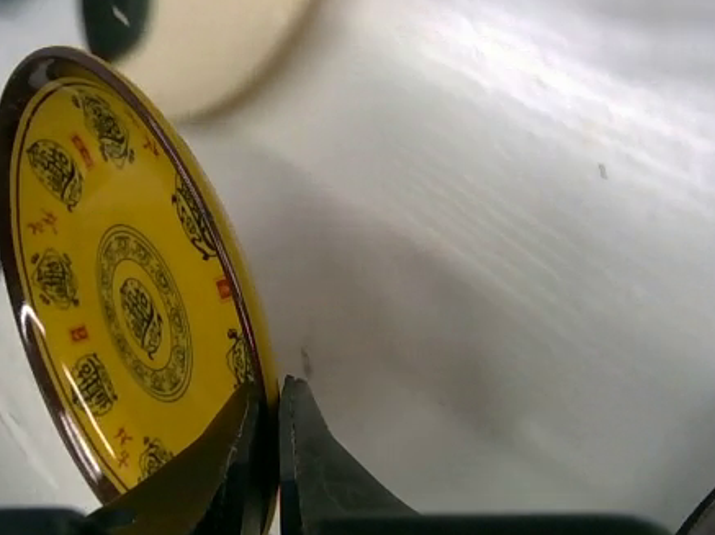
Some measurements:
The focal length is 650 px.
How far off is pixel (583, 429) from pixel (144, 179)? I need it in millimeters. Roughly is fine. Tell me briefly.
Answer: Around 147 millimeters, point to point.
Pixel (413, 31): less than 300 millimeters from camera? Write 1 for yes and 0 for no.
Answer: 1
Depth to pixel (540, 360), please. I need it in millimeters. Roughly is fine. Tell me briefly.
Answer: Estimated at 207 millimeters.
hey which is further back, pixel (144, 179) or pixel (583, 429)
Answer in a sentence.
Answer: The farther one is pixel (583, 429).
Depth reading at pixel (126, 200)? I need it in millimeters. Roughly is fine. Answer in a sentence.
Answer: The camera is 174 millimeters from pixel (126, 200).
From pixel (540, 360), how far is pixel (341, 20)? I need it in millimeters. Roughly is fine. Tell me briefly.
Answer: Estimated: 146 millimeters.
